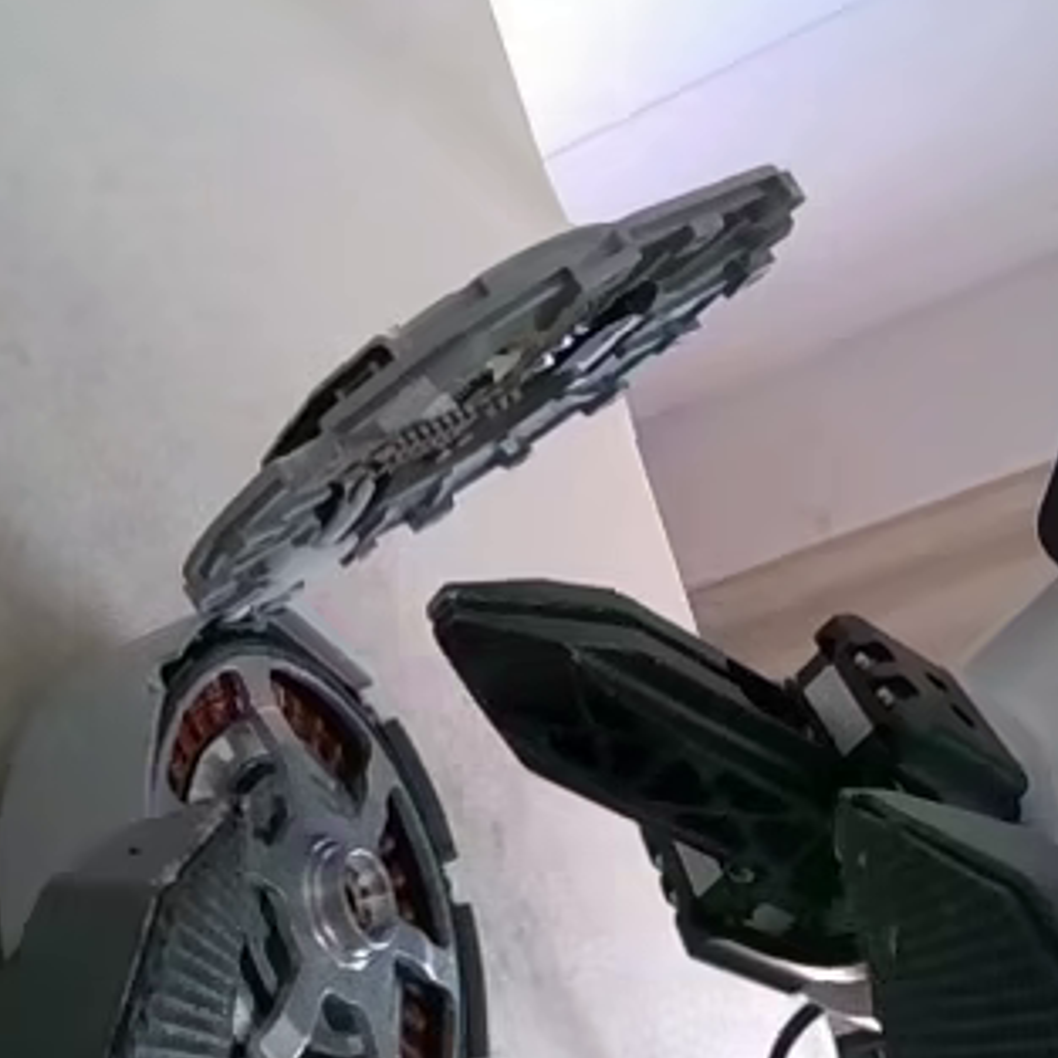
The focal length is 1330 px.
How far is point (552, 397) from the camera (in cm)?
18.2
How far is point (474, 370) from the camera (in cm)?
15.7
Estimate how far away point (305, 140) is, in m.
0.37
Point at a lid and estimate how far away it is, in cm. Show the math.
Position in the image: (447, 397)
Opposite edges: (186, 579), (779, 172)
Size in the image = sqrt((779 - 186)^2 + (579 - 172)^2) = 719 px
Real size: about 8.3 cm
Distance = focal length * real size / size in the image = 1330 * 8.3 / 719 = 15.4 cm
